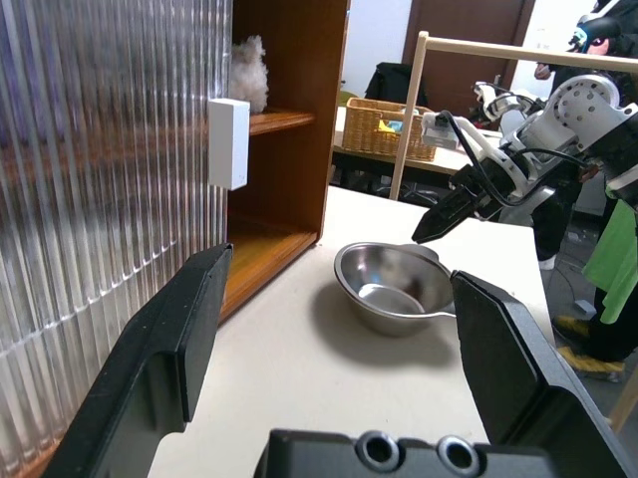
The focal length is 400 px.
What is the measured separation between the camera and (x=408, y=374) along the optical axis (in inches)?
12.65

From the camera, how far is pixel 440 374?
324mm

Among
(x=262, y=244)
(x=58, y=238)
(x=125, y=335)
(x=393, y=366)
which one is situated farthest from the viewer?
(x=262, y=244)

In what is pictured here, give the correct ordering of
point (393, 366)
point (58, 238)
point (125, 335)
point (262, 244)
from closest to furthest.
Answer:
point (125, 335) → point (58, 238) → point (393, 366) → point (262, 244)

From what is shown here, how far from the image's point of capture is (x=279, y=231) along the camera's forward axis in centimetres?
50.2

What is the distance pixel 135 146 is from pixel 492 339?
175 mm

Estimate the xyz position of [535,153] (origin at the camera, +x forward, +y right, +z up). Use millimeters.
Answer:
(384, 212, 86)

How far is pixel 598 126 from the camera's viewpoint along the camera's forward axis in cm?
35.3

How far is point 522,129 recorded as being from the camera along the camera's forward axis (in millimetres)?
400

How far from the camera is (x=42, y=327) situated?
0.167 m

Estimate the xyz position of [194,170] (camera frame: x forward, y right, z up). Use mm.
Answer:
(233, -74, 42)

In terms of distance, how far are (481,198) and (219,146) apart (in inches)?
11.17

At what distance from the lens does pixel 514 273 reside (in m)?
0.482

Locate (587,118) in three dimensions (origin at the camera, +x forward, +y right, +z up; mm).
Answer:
(357, 245, 113)

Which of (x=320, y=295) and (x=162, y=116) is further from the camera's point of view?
(x=320, y=295)

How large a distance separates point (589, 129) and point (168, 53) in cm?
36.2

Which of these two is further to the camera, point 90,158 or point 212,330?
point 90,158

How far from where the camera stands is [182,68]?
0.670ft

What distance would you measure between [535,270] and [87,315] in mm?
494

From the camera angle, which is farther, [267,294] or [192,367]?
[267,294]

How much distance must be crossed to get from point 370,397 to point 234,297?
0.149 meters

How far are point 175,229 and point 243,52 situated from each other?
22.3 centimetres

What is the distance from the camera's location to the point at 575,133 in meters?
0.366
